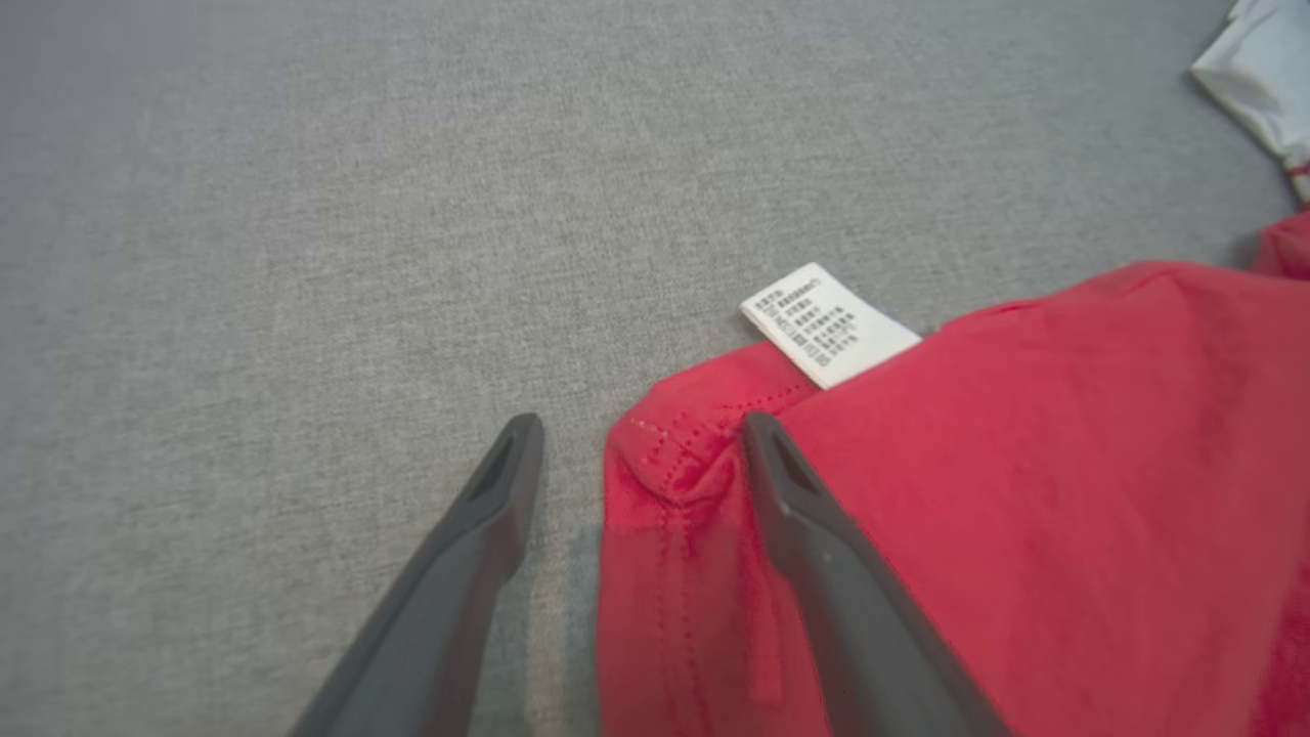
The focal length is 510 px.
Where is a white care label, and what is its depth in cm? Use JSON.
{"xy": [830, 323], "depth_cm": 11.3}
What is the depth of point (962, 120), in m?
0.15
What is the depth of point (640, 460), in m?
0.10
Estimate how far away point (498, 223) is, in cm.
12.9
